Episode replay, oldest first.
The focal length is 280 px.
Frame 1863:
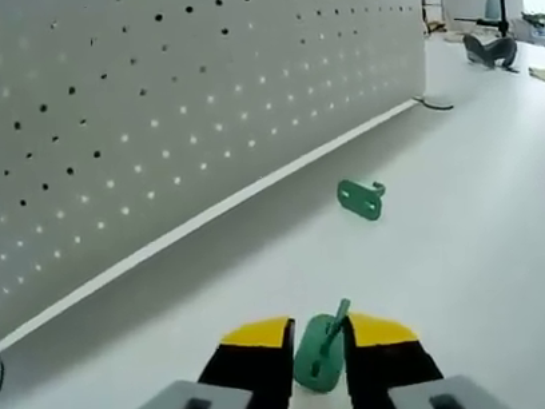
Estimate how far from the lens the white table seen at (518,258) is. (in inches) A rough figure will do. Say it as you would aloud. Five inches
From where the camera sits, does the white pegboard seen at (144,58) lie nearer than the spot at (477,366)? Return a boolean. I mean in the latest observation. False
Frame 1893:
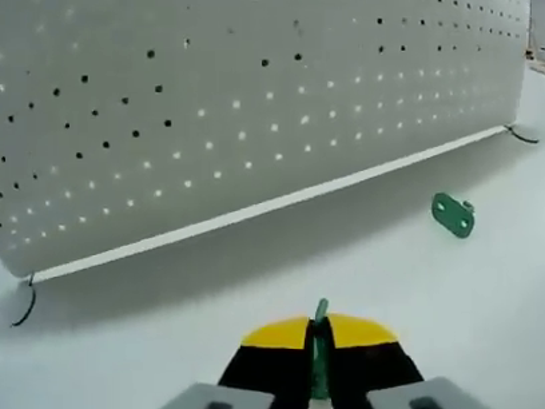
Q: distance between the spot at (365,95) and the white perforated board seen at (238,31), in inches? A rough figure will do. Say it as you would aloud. Five inches
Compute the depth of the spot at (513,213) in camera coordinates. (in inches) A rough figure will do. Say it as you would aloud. Seven inches
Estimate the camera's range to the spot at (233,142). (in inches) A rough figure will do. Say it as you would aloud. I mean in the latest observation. Eight inches
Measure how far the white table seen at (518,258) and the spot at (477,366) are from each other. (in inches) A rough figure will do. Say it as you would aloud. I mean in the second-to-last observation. Three inches
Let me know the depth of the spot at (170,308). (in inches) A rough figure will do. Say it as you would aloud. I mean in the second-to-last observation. Seven inches
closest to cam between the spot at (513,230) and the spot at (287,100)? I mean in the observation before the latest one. The spot at (513,230)
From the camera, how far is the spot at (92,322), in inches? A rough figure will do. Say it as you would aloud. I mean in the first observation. Seven inches
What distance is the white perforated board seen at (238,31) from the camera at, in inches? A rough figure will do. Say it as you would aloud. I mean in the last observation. Seven inches
